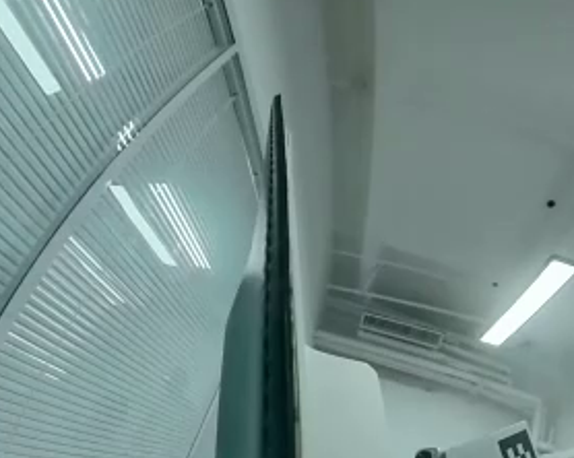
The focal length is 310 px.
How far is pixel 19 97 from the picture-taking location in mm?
588

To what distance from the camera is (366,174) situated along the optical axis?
3336 millimetres

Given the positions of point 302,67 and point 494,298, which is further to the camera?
point 494,298

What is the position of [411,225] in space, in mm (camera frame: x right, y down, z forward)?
(1395, -83, 3552)

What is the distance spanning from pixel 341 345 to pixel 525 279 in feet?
8.43

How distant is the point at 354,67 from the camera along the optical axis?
104.65 inches

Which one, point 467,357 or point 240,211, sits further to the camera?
point 467,357

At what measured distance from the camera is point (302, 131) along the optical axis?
7.696 feet

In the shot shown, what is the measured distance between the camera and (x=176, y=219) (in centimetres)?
116.5

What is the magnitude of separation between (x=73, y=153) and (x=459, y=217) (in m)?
3.45

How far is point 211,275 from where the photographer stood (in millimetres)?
1455

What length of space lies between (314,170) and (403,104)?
0.94 m

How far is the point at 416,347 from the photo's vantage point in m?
4.14

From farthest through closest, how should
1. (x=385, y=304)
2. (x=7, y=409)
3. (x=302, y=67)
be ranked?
1. (x=385, y=304)
2. (x=302, y=67)
3. (x=7, y=409)

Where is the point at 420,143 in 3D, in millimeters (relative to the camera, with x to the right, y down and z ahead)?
(1188, -818, 2907)

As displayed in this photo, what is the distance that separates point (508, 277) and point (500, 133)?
187.5cm

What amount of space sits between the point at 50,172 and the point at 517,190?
3487 millimetres

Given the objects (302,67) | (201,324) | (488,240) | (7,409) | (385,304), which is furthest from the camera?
(385,304)

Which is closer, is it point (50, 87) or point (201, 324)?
point (50, 87)

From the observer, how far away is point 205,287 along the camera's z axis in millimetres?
1406

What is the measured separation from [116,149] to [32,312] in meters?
0.51

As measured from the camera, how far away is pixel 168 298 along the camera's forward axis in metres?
1.14

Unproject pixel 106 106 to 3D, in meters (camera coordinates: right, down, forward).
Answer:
(-0.481, -0.373, 0.828)
